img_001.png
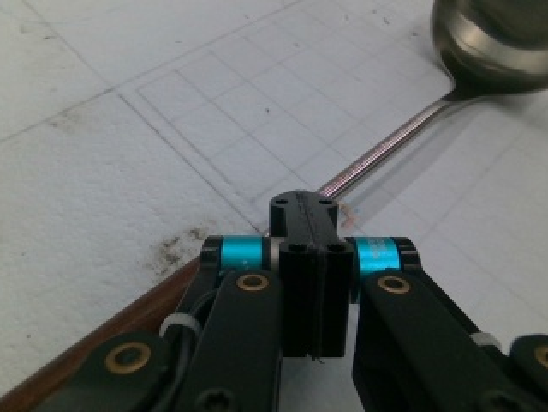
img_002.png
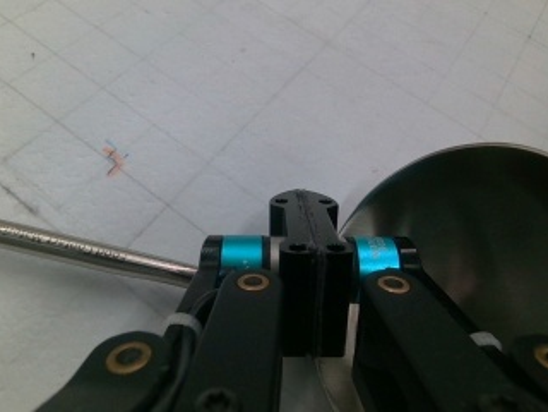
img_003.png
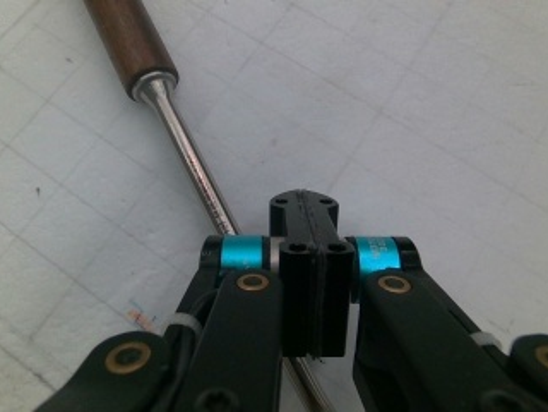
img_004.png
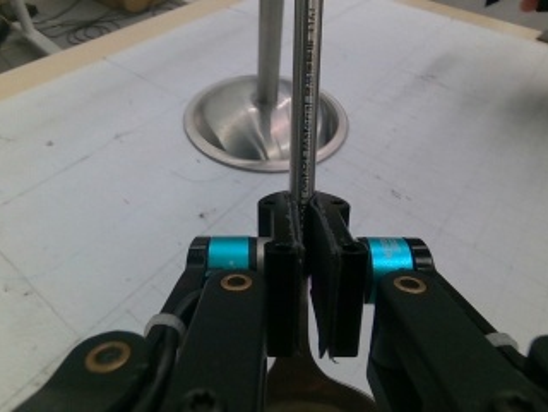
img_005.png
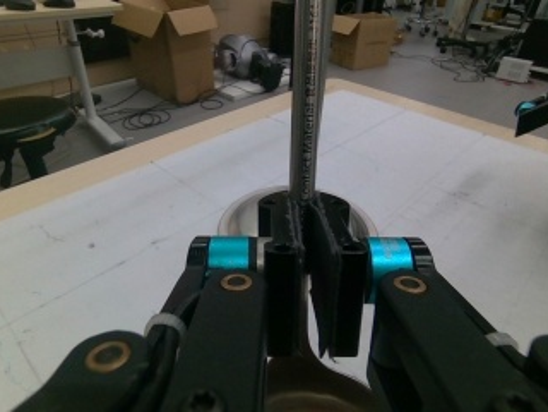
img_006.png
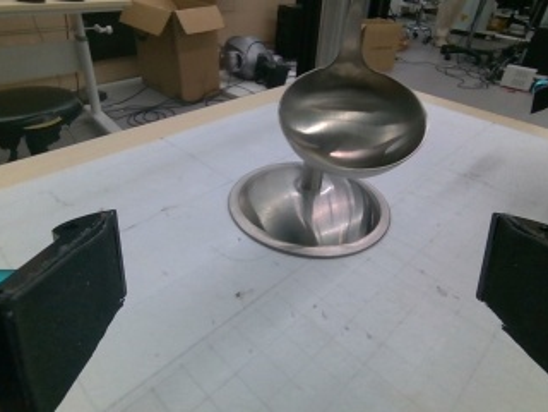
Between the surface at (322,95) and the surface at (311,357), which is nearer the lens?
The surface at (311,357).

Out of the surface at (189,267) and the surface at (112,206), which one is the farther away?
The surface at (112,206).

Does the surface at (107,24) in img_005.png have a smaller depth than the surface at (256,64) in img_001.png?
No.

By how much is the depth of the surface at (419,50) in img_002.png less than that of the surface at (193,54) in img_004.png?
257 mm.

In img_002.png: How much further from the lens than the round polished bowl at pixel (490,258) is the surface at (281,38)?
55 mm.

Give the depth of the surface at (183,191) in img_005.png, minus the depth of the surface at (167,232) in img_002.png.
292 mm.

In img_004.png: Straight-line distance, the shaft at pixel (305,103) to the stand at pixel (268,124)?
227 mm.

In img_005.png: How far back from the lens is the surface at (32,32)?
1779 mm.

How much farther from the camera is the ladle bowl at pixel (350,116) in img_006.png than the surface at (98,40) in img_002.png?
141 mm.

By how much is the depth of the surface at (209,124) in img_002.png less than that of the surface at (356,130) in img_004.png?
213 mm.

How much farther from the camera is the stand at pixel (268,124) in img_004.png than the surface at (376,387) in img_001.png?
256 mm.

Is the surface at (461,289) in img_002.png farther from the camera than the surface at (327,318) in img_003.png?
Yes.

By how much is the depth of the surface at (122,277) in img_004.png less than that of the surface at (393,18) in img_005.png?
2731 mm.

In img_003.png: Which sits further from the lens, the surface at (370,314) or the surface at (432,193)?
The surface at (432,193).

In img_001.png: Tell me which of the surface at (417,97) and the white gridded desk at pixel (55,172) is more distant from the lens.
The surface at (417,97).

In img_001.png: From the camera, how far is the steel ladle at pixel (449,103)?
162 mm.

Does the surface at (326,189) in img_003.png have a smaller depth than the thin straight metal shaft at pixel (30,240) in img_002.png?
No.

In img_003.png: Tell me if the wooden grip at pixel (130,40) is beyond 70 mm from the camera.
Yes.

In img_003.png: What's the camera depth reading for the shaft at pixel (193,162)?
109 mm.

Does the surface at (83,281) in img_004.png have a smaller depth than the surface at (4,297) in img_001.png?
No.

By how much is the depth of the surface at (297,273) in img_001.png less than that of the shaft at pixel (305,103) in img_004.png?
26 mm.

